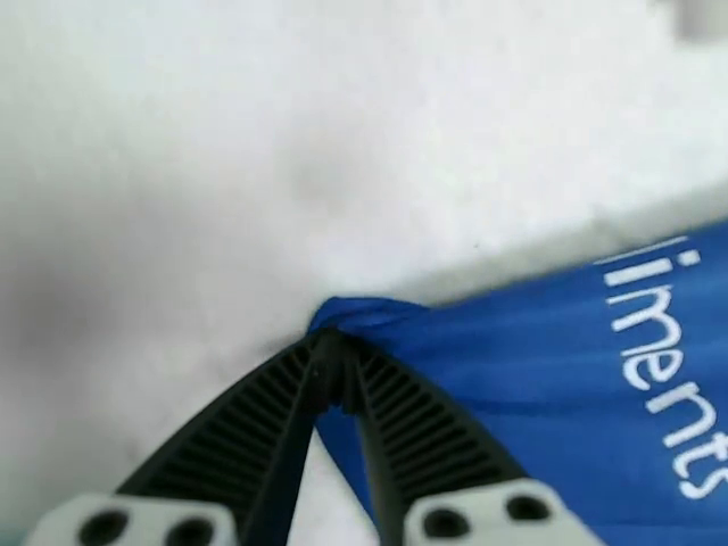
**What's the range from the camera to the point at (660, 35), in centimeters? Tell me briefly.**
Around 11.0 centimeters.

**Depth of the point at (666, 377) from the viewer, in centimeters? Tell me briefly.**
About 13.8 centimeters from the camera.

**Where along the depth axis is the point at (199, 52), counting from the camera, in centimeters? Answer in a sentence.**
I'd say 10.8 centimeters.

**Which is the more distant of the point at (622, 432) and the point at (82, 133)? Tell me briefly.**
Probably the point at (622, 432).

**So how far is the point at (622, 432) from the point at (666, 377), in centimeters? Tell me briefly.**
Roughly 1.9 centimeters in a straight line.

